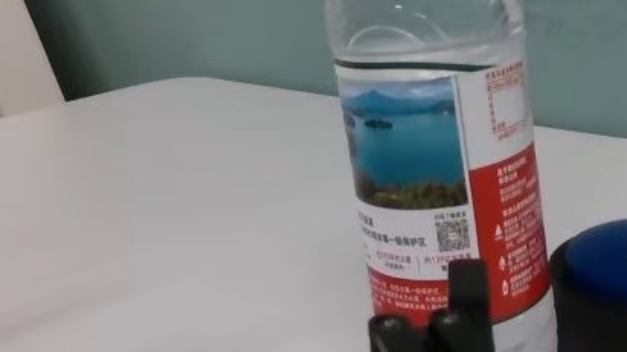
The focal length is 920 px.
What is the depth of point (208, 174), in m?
0.629
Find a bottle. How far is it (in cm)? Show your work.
Pixel: (424, 25)
Edges: (336, 70), (524, 51)
Size in pixels = sqrt((524 - 336)^2 + (70 - 51)^2) = 189 px
Actual size ≈ 6.0 cm
Depth = focal length * actual size / size in pixels = 920 * 6.0 / 189 = 29.2 cm
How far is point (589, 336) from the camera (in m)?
0.325
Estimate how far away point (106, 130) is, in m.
0.794
